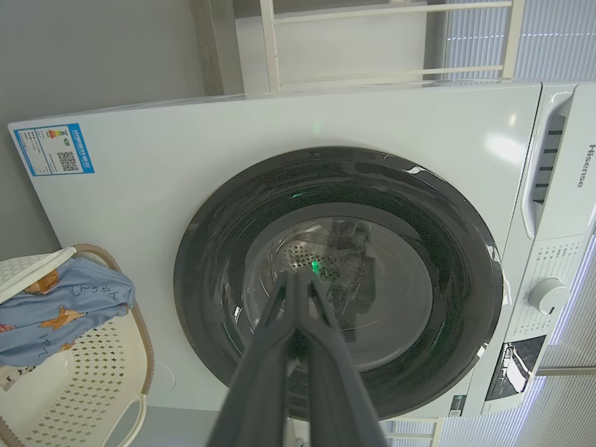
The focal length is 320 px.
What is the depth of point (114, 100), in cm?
59.7
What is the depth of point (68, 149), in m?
0.401
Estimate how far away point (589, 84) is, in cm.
33.1
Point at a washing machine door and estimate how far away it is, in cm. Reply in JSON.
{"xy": [460, 269], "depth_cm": 41.3}
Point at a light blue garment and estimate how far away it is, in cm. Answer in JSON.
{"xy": [56, 314], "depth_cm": 35.2}
